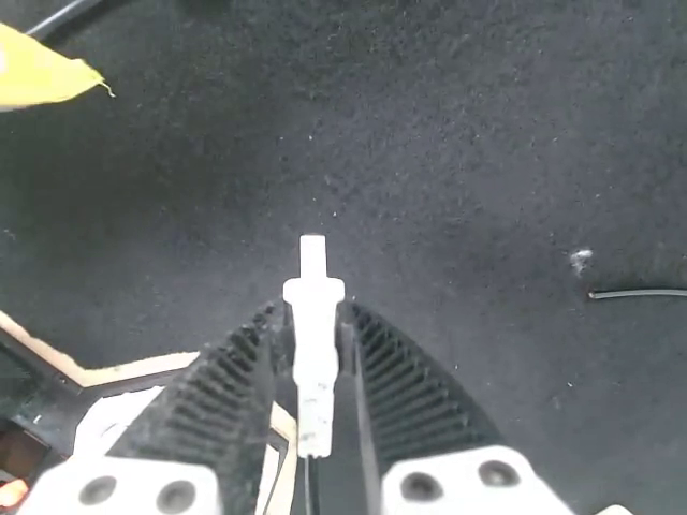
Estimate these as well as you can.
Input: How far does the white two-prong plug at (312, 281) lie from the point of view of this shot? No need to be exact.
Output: 13cm.
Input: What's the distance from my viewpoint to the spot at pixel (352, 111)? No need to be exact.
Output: 19cm.
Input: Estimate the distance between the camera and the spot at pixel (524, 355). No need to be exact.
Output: 23cm.
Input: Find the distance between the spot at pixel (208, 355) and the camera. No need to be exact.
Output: 10cm.
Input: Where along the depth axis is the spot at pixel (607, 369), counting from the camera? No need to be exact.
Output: 24cm.
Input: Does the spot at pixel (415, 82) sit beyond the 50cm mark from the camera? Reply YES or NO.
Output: NO.
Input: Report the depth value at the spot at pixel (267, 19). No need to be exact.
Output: 18cm.
